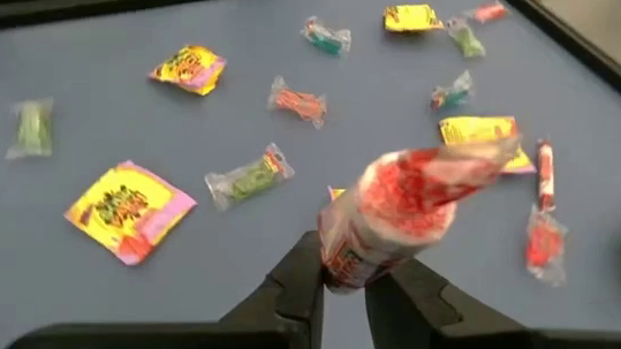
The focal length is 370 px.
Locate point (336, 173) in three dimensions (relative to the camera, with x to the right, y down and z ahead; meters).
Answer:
(0.026, -0.001, 0.360)

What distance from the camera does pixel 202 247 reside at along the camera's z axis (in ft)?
1.012

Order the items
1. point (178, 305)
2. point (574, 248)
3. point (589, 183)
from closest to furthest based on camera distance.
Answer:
point (178, 305)
point (574, 248)
point (589, 183)

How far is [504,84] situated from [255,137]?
30.8 cm

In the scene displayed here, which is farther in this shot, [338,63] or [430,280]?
[338,63]

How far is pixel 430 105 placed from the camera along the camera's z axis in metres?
0.422

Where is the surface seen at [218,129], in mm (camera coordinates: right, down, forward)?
(-94, -46, 386)

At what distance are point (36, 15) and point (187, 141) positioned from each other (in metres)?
0.292

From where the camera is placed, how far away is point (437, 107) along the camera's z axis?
1.367 ft

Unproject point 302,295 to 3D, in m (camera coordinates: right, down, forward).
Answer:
(-0.001, 0.022, 0.067)

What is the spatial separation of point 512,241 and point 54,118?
45.9 centimetres

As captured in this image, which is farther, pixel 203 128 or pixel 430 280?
pixel 203 128

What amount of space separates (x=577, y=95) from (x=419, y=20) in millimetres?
213

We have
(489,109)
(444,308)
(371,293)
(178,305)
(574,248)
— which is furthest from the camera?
(489,109)

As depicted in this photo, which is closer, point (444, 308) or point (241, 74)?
point (444, 308)

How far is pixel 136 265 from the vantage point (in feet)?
0.973

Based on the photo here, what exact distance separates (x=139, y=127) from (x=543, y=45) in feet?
1.712

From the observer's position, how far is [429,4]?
549 mm

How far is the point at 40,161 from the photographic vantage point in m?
0.351

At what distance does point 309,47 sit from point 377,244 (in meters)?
0.448

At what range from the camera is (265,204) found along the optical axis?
335mm

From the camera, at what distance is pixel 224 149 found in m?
0.371

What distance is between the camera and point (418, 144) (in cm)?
38.6
